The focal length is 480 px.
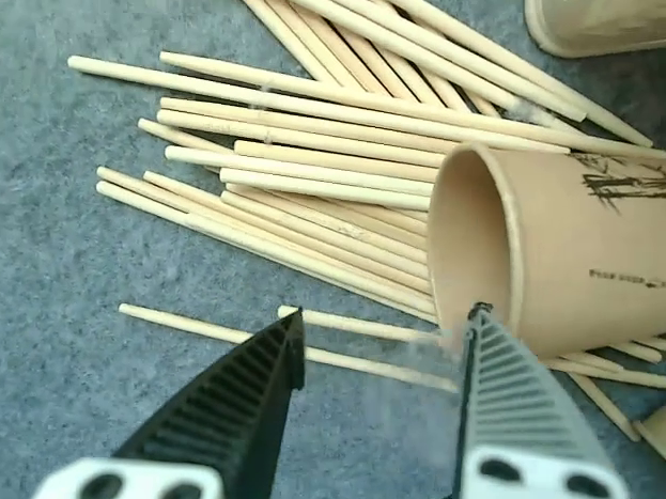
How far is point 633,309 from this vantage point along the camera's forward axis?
135 mm

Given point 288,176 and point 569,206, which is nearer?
point 569,206

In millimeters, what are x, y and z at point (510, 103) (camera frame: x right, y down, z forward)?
(65, -53, 177)

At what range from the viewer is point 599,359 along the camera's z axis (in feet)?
0.671

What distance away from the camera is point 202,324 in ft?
0.697

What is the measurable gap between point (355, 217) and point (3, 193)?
153 mm

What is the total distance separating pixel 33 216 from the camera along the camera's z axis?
0.692ft

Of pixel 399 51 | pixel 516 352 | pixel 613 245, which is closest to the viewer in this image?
pixel 516 352

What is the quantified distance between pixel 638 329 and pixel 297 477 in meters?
0.164

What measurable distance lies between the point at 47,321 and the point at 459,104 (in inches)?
7.99

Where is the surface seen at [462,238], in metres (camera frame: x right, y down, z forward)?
(0.051, -0.004, 0.188)

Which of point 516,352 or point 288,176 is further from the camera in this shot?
point 288,176

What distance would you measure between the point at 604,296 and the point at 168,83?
0.169m

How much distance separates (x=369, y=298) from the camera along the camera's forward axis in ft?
0.676

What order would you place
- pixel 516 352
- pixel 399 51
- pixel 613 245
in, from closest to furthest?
pixel 516 352, pixel 613 245, pixel 399 51

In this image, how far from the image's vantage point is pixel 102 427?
23.5 centimetres

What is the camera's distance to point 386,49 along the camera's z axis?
0.179 meters

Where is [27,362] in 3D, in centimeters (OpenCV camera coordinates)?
(-14.5, 5.4, 23.0)

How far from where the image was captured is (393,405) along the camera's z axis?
8.58 inches

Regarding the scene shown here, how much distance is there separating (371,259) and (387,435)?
0.283ft

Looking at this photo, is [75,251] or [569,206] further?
[75,251]

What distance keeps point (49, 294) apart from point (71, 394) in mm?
51

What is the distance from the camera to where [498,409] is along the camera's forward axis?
9.1 cm
